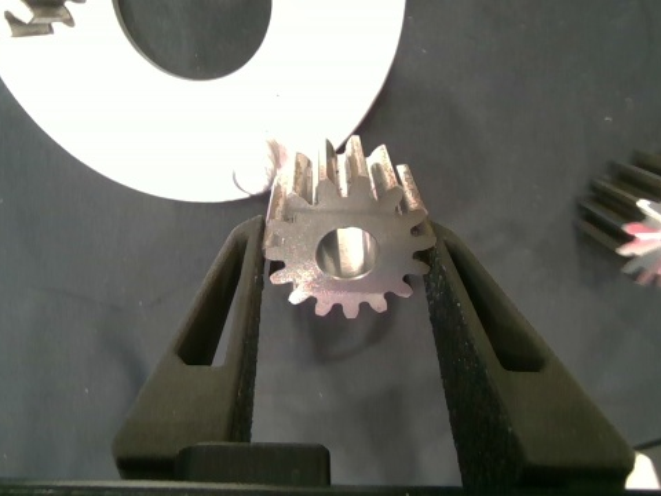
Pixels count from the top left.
- how much further back is the white disc at (208, 131) compared to the smaller gear at (303, 259)
Measure in centimeters. Number only.
= 4.8
- the depth at the spot at pixel (163, 259) (centimeters)? Number only.
= 18.5
- the camera and the spot at pixel (152, 172) less than 40 cm apart?
= yep
